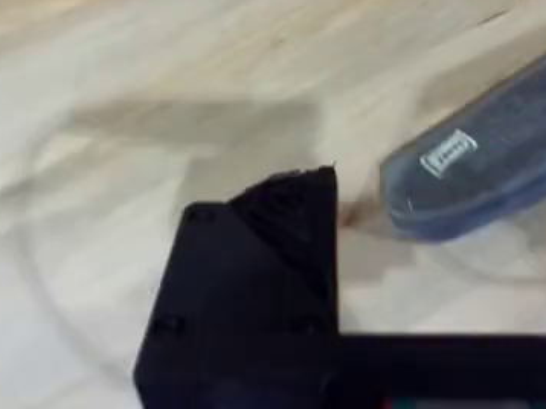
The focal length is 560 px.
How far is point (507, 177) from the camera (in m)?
0.34
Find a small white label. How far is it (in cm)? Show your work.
Pixel: (459, 144)
Edges: (427, 169), (471, 135)
Span in the image = √((471 − 427)² + (169 − 135)²) = 56 px
True span ≈ 4.0 cm
Depth = focal length × true span ÷ span in the image = 560 × 4.0 ÷ 56 = 40.0 cm
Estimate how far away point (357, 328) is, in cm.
41.0
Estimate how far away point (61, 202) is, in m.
0.37
